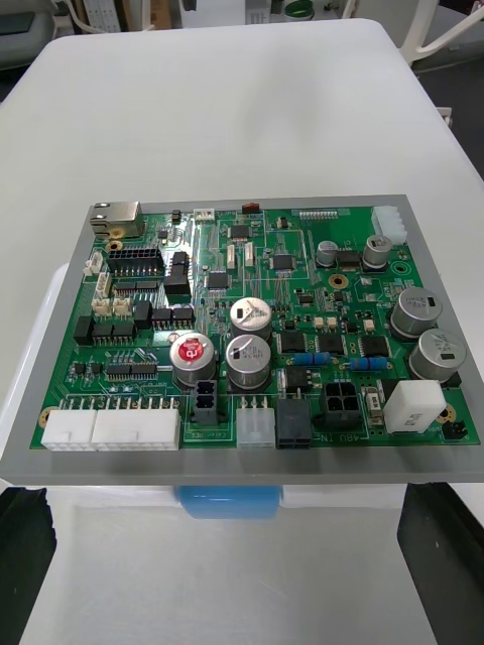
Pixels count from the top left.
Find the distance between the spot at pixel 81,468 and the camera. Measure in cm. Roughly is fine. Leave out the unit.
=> 15
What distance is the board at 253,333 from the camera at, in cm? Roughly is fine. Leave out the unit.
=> 16
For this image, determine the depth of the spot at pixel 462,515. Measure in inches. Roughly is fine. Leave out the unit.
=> 3
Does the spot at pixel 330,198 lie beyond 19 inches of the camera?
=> No.
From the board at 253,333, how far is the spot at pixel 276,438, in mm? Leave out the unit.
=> 43
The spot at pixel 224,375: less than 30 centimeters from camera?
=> Yes.
